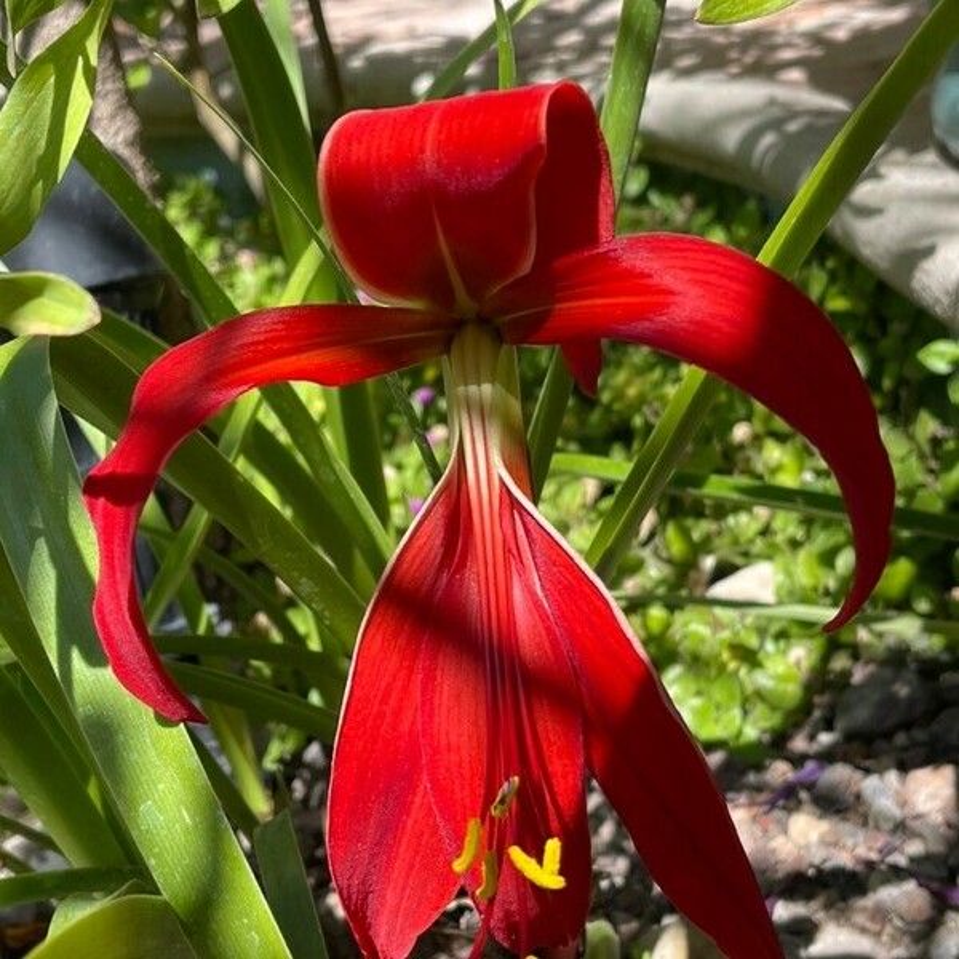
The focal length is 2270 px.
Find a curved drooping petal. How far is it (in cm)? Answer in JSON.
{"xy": [189, 408], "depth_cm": 32.0}
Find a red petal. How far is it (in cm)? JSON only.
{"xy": [504, 713], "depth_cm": 34.3}
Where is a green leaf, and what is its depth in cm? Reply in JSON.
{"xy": [208, 483], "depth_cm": 37.1}
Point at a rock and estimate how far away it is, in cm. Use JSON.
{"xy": [883, 702], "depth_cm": 64.7}
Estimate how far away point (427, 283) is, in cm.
33.8
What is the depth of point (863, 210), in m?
0.712
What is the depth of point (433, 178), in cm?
32.0
